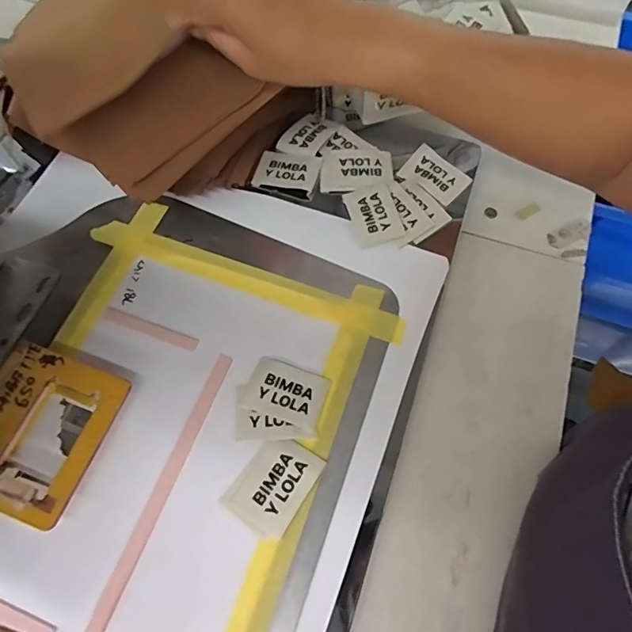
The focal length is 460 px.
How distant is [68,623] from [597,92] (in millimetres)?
468

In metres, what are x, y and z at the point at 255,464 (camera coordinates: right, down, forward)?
(-0.043, 0.104, 0.324)

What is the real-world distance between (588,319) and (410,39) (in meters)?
0.510

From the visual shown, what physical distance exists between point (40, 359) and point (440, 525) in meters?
0.311

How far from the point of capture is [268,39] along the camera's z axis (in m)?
0.307

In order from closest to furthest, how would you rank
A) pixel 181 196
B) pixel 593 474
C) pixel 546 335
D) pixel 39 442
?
pixel 593 474 < pixel 39 442 < pixel 546 335 < pixel 181 196

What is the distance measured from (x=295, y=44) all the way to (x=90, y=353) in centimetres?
27.1

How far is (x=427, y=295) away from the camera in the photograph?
1.249ft

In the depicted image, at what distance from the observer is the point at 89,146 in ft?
1.207

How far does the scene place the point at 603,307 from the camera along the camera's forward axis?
2.126ft

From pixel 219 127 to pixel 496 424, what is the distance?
326mm

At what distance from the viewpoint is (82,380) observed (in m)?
0.332

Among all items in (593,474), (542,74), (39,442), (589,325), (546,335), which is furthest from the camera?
(589,325)

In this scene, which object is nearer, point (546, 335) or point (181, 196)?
point (546, 335)

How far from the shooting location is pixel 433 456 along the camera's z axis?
1.112 feet

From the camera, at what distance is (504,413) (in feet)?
1.162

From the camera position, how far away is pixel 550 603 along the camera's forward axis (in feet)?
0.691

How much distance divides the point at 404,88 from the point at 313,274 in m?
0.156

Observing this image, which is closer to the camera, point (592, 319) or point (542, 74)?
point (542, 74)

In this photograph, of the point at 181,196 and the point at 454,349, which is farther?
the point at 181,196

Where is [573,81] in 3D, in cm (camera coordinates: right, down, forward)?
(16.2, -14.7, 29.1)

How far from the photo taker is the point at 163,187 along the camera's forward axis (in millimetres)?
393

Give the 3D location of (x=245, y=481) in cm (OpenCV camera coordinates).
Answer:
(-4.9, 11.4, 31.9)
